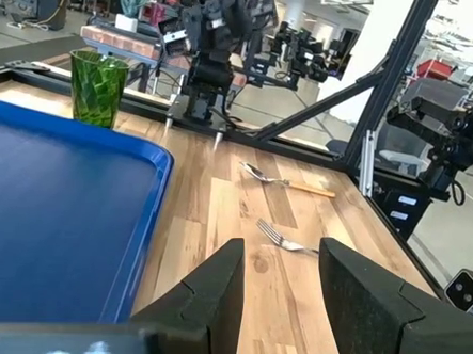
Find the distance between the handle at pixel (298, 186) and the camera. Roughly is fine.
644 mm
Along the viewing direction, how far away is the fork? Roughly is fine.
456 mm
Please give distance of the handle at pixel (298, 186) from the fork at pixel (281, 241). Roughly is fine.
209 mm
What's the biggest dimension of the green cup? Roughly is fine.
110 mm
